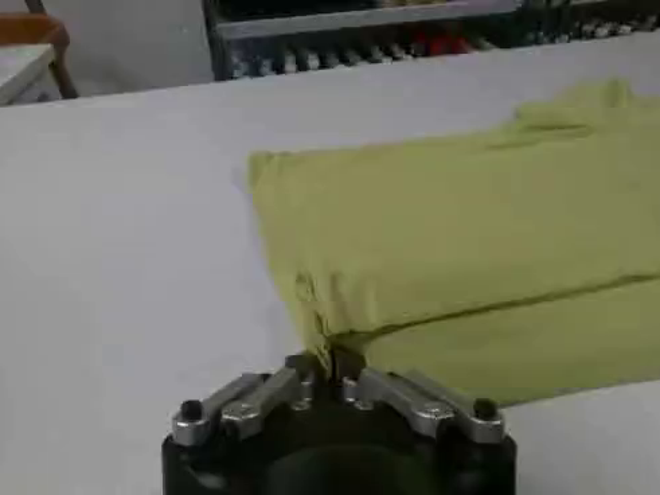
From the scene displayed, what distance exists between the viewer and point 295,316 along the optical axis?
25.7 cm

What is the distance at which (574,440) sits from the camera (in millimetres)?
202

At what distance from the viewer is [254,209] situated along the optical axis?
1.166 ft

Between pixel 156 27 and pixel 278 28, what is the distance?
0.721 meters

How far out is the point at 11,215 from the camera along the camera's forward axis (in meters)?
0.357

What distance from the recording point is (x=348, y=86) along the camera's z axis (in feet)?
1.881

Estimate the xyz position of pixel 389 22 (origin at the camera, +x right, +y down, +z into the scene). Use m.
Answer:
(0.166, -0.644, 1.287)

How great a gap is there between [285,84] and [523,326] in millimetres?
459

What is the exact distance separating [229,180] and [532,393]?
286 mm

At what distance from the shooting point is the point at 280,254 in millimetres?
302

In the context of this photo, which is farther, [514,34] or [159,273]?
[514,34]

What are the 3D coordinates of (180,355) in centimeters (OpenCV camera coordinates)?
(-8.3, 6.0, 24.0)

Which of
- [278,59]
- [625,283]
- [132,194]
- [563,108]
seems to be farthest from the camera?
[278,59]

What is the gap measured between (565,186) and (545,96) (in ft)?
0.699

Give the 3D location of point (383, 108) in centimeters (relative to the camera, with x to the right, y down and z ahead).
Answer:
(6.0, -15.8, 51.3)

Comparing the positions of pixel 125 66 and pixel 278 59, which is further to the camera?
pixel 125 66

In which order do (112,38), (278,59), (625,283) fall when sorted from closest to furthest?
1. (625,283)
2. (278,59)
3. (112,38)

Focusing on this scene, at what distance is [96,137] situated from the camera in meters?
0.476

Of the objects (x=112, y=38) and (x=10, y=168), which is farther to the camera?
(x=112, y=38)

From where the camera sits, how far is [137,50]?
1.702m

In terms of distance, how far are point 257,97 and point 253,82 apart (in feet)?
0.190

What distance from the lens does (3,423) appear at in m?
0.207

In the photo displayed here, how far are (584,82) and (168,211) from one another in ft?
1.646
